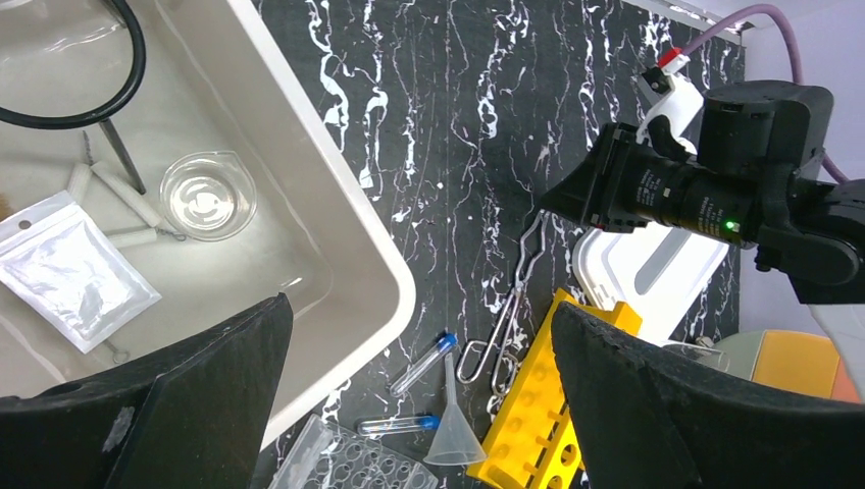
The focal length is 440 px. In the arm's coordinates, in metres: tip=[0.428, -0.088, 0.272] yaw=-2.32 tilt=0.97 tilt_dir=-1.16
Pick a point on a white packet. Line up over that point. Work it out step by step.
White packet: at (67, 272)
Going straight down, the gripper lands at: (268, 265)
Error right in the picture ≈ -0.132 m
Error up in the picture ≈ -0.002 m
Picture right, in the arm's axes = (cos(yaw), sin(yaw)) = (cos(-2.32), sin(-2.32)) = (-0.681, -0.732)
Picture up, in the arm's axes = (-sin(yaw), cos(yaw)) = (0.732, -0.681)
Move = error right × picture right + error up × picture up = -0.132 × (-0.681, -0.732) + (-0.002) × (0.732, -0.681) = (0.088, 0.098) m
Target = tip + move = (0.428, -0.088) + (0.088, 0.098) = (0.516, 0.010) m
Distance to move = √(0.088² + 0.098²) = 0.132 m
Lined up before the move (within 0.02 m)? 0.132 ≥ 0.02, so no
